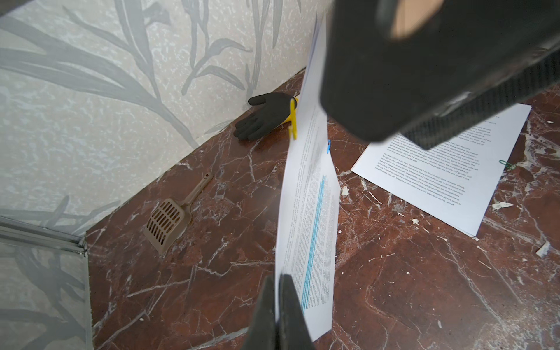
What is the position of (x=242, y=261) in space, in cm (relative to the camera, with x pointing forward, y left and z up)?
(37.7, 6.9, -15.7)

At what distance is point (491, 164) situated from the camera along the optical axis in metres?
0.35

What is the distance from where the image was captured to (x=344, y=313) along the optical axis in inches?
11.86

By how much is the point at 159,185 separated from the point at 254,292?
0.37 meters

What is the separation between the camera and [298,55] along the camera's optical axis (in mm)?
625

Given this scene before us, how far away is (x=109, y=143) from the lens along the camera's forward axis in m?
0.45

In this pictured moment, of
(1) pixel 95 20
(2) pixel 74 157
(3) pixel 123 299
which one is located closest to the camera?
(1) pixel 95 20

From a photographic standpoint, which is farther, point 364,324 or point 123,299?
point 123,299

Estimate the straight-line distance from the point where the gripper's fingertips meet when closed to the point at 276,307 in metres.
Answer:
0.02

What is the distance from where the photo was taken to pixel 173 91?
471 millimetres

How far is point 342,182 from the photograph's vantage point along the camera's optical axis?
16.01 inches

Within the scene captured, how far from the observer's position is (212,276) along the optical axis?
37.7cm

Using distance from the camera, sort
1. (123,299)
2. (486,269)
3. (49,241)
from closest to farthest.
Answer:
1. (486,269)
2. (123,299)
3. (49,241)

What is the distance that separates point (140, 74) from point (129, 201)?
12.08 inches

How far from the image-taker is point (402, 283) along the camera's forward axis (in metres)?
0.30

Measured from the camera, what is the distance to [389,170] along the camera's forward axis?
0.39m

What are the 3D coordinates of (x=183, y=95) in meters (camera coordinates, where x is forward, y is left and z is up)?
(0.490, 0.237, 0.184)

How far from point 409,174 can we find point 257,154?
33.4cm

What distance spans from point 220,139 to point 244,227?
264 mm

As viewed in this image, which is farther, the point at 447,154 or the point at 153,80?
the point at 153,80

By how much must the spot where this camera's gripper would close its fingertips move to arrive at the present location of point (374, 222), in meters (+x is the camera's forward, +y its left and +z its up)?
(0.260, -0.173, -0.031)

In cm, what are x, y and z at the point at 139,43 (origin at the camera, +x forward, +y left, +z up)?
(38.9, 27.6, 24.1)

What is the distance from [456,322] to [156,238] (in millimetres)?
544

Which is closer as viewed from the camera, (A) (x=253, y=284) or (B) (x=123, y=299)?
(A) (x=253, y=284)

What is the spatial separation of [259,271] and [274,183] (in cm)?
17.3

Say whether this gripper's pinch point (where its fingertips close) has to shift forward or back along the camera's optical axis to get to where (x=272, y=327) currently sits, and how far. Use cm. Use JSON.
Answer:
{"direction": "back", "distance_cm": 3.1}

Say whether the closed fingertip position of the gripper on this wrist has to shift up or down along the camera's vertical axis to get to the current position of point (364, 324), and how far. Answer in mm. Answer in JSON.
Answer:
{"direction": "down", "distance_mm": 158}
